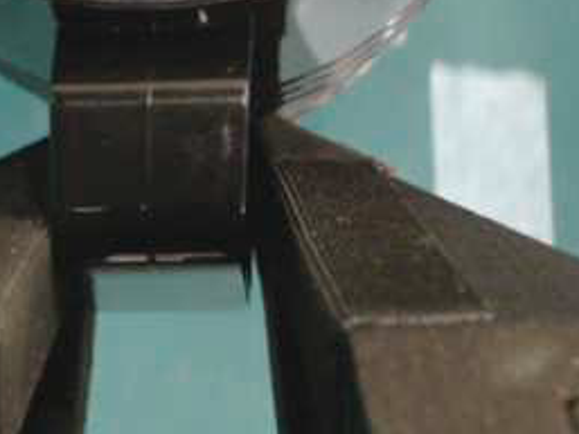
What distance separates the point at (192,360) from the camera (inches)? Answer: 9.0 inches
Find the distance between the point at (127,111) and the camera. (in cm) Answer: 12.2 centimeters
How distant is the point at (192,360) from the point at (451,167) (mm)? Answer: 51 millimeters
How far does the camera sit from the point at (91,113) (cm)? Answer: 12.2 centimeters
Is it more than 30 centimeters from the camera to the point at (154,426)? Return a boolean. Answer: False
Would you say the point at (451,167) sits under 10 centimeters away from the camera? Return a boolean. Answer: False
